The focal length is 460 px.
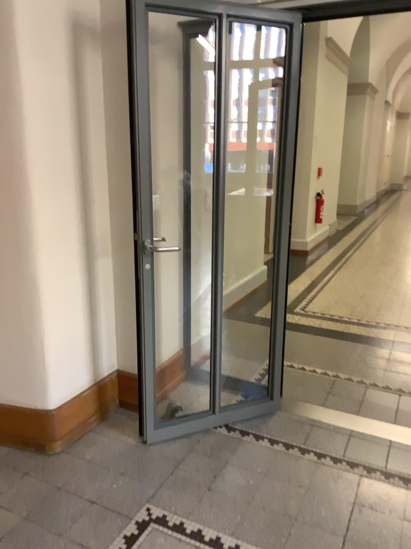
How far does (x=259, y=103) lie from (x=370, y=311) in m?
2.16

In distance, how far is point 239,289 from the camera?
4.55 m

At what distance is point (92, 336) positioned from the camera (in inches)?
98.0

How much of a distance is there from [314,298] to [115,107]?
9.58 ft

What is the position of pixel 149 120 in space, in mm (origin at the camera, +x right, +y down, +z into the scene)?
(-246, -666, 2047)

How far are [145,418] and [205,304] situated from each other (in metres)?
0.82

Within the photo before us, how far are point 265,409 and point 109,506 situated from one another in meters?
1.01

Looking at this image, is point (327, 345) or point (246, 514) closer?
point (246, 514)

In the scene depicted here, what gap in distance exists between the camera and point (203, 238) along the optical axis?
9.12 ft

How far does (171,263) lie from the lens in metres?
2.87

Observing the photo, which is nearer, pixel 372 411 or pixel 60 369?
pixel 60 369

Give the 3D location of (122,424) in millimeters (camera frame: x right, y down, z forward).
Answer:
(-453, 854, 2494)

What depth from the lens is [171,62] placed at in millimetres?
2568

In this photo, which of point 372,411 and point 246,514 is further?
point 372,411

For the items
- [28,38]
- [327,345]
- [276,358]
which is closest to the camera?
[28,38]

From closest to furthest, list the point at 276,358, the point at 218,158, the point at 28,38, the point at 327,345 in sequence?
the point at 28,38 < the point at 218,158 < the point at 276,358 < the point at 327,345

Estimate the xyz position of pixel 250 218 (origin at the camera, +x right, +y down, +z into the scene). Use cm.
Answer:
(46, -50, 459)

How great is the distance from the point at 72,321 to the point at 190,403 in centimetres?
82

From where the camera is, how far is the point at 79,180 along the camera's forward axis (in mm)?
2262

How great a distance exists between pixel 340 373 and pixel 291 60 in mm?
2013

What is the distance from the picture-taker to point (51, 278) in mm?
2168

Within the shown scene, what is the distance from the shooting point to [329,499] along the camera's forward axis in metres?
1.98

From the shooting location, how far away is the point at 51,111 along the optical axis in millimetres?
2029
